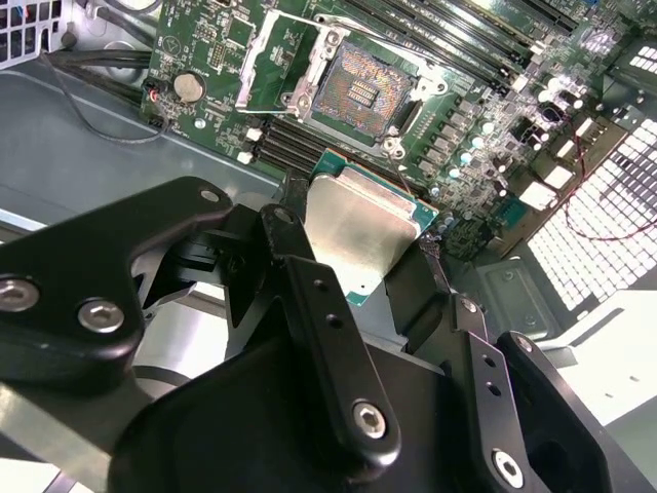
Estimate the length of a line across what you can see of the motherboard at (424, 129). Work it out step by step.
Actual size ≈ 31.6 cm
Edges: (172, 129), (606, 129)
Size in pixels = 606 - 172 = 434 px
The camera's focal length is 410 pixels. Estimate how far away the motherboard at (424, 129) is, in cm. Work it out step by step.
Depth = focal length * actual size / size in pixels = 410 * 31.6 / 434 = 29.9 cm
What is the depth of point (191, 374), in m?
0.375
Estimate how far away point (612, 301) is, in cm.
22.1
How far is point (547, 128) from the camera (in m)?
0.297
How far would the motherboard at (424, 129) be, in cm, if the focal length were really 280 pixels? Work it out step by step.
Depth = focal length * actual size / size in pixels = 280 * 31.6 / 434 = 20.4 cm
